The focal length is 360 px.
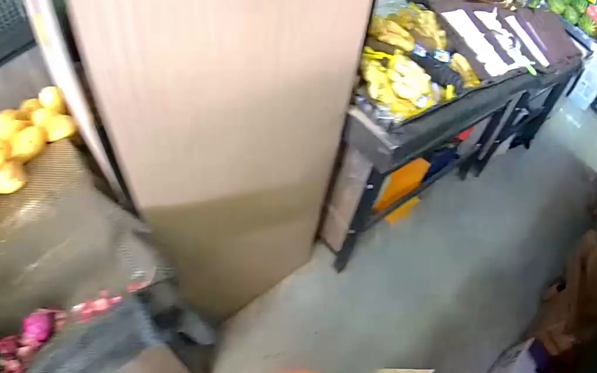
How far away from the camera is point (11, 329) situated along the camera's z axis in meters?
0.44

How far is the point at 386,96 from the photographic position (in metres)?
0.91

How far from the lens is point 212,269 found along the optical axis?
92.0 centimetres

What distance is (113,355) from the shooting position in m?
0.48

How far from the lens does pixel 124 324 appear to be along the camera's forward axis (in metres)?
0.50

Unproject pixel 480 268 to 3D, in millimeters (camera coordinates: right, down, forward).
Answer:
(1162, 456, 2037)

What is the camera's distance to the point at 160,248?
65.8 cm

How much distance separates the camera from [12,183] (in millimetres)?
521

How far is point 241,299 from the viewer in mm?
1224

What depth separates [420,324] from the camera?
4.661 ft
